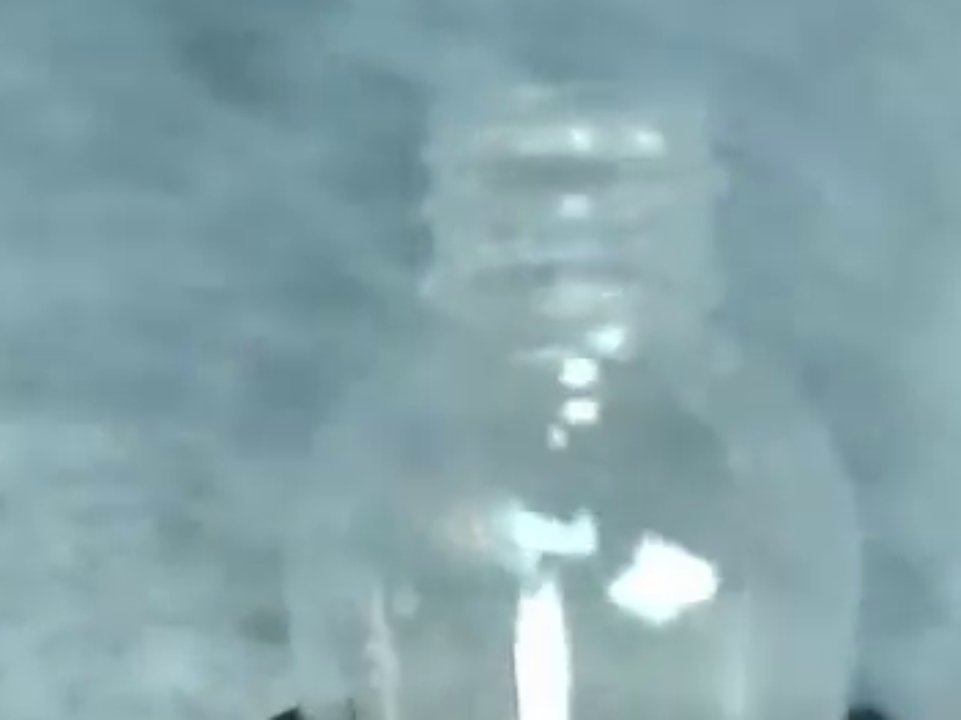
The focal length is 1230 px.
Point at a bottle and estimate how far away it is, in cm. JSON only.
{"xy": [532, 477], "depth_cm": 10.5}
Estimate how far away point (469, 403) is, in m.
0.104
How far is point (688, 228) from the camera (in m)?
0.097
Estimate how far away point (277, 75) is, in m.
0.098
